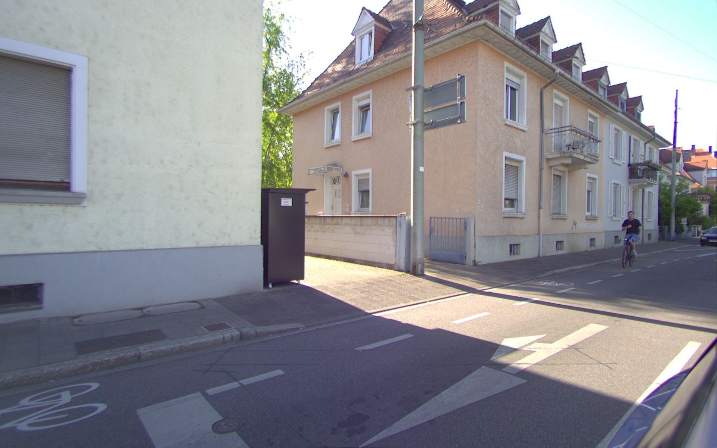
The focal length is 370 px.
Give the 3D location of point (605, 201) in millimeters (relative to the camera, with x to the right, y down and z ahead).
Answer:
(13733, -955, 20191)

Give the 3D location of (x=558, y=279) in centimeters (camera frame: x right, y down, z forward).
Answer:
(546, 154, 989)

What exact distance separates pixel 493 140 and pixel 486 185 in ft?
5.24

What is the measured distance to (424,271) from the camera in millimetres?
9606

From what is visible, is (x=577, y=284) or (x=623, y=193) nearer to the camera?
(x=577, y=284)

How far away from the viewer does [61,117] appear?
534cm

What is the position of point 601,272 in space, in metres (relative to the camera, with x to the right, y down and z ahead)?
(7.56, 1.56, 11.31)

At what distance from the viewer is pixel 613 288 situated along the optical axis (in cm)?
865

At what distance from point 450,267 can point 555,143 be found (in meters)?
8.73

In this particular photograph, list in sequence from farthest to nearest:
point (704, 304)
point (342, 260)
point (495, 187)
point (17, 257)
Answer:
1. point (495, 187)
2. point (342, 260)
3. point (704, 304)
4. point (17, 257)

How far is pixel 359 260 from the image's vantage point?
1134 cm

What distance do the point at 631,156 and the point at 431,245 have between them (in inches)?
730

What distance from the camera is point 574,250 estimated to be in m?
17.3

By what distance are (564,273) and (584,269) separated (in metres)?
1.29

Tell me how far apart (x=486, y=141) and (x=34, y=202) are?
11.7 meters

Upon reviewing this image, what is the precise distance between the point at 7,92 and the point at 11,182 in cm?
117

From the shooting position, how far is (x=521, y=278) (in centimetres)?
1006

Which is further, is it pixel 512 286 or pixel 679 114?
pixel 679 114

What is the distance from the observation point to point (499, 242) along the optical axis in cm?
1296

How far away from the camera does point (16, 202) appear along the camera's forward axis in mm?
4956

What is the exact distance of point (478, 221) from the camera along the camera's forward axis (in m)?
12.2

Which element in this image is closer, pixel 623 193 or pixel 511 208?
pixel 511 208

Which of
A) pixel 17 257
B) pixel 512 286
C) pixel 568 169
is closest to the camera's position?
pixel 17 257
